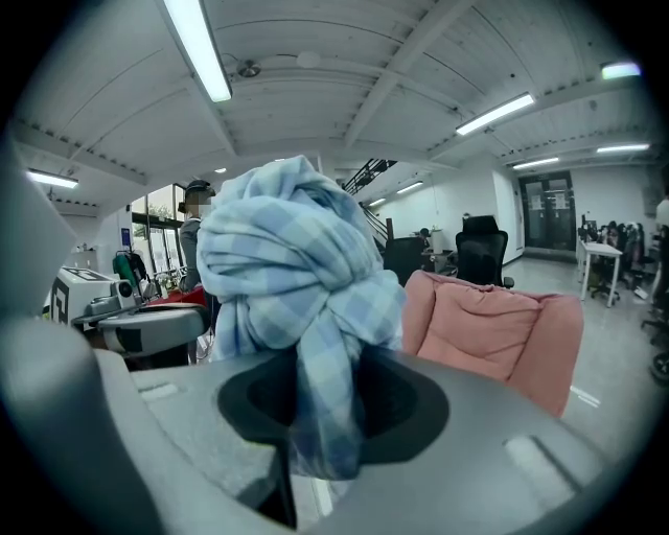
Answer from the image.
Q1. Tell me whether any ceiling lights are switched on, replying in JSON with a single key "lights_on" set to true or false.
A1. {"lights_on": true}

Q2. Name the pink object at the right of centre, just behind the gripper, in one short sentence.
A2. It looks like the padded back of a chair.

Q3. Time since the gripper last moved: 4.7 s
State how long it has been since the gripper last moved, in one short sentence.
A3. The gripper last moved 4.7 s ago.

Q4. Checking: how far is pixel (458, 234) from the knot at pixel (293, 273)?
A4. Roughly 1.88 m.

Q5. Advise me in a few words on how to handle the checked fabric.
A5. Grip the bunched folds firmly.

